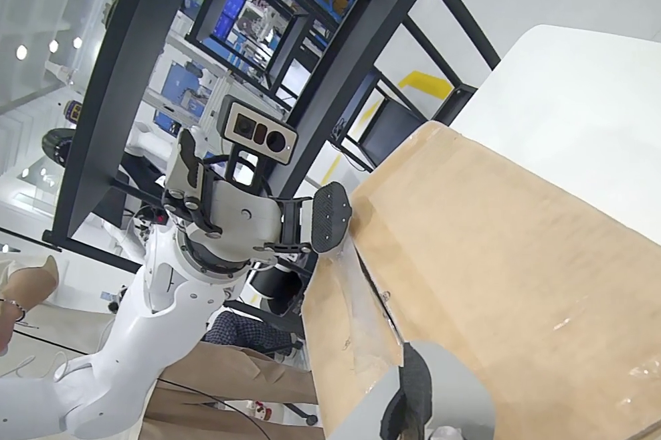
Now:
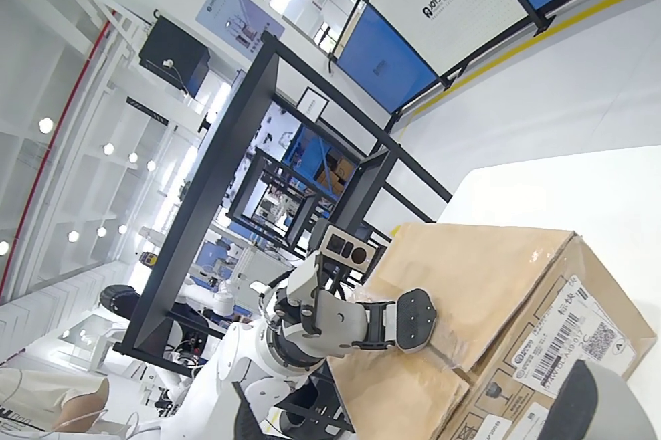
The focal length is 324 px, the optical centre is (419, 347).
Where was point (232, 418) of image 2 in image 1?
moved
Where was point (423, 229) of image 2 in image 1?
[459, 148]
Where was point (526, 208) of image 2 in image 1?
[612, 119]
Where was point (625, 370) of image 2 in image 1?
out of view
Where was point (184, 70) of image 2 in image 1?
out of view
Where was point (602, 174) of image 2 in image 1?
out of view
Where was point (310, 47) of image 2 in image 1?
out of view
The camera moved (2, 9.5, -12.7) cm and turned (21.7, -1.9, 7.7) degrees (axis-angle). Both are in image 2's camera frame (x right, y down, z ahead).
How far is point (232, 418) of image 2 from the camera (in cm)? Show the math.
In image 1: it moved, so can't triangulate
Depth ≈ 9.5 cm
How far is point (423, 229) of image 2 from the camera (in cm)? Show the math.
In image 1: (459, 148)
Lens distortion: too large to triangulate
Depth ≈ 41.1 cm
